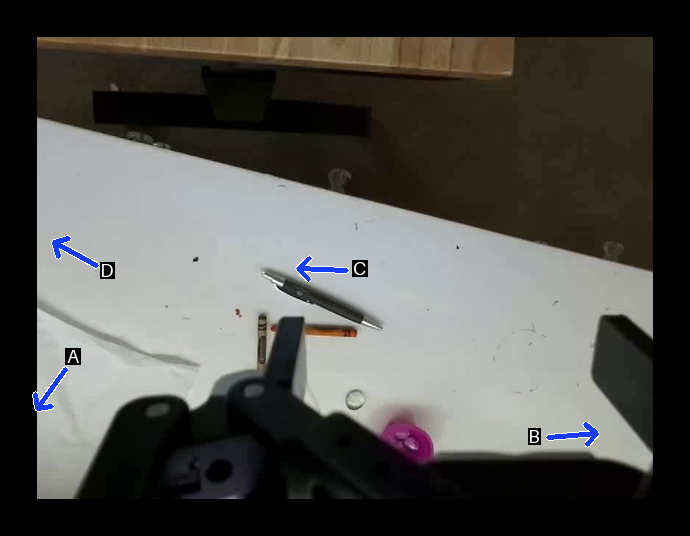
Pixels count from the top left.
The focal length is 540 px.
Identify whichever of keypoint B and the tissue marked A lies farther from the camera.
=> keypoint B
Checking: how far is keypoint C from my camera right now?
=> 0.548 metres
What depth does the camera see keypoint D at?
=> 0.504 metres
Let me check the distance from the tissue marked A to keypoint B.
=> 0.606 metres
